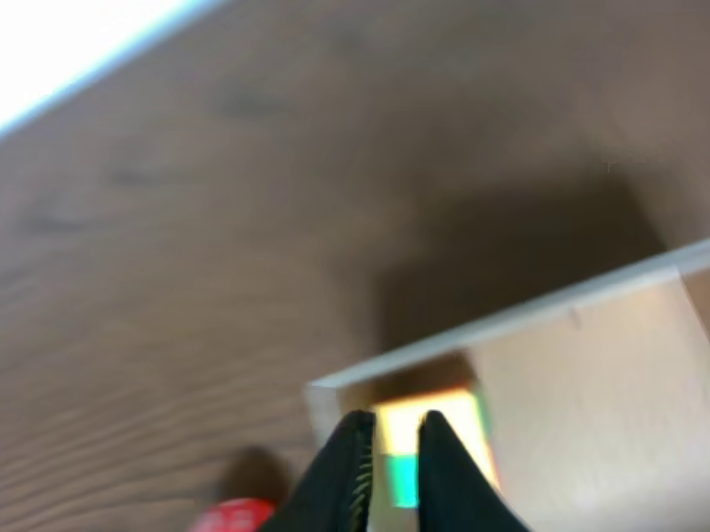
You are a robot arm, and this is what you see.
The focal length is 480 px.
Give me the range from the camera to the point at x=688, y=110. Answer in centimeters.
26.9 cm
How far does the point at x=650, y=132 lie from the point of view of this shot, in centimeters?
27.4 cm
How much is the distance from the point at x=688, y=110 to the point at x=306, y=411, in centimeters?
29.8 cm
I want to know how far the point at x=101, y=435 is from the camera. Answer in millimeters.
357 mm
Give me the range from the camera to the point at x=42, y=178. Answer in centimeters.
41.5 cm
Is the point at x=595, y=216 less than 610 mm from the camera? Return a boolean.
true
